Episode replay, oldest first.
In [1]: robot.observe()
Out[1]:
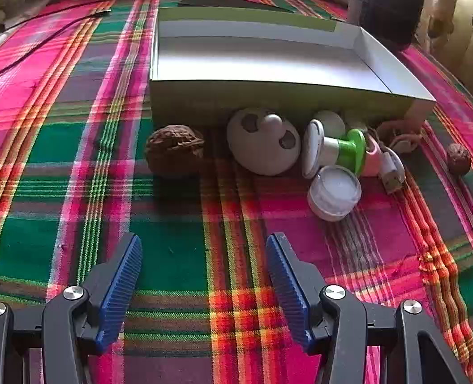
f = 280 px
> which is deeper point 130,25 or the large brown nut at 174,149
Point 130,25
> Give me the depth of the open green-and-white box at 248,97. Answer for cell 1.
About 16.1 cm
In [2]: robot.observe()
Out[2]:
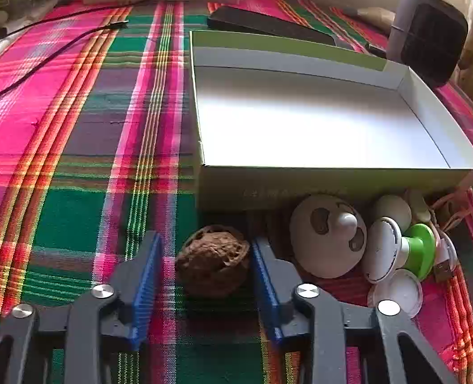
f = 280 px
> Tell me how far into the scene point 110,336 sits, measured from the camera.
About 6.3 cm
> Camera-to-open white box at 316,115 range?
About 20.6 cm
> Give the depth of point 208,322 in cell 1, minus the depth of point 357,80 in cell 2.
-14.2 cm
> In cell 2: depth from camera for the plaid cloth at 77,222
About 12.4 cm
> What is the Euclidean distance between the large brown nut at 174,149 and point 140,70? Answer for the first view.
About 12.3 cm
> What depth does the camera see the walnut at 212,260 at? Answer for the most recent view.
About 10.4 cm
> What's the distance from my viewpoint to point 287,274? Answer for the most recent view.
About 9.3 cm
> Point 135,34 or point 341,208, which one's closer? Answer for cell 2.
Point 341,208
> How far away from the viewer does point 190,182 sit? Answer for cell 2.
About 15.2 cm
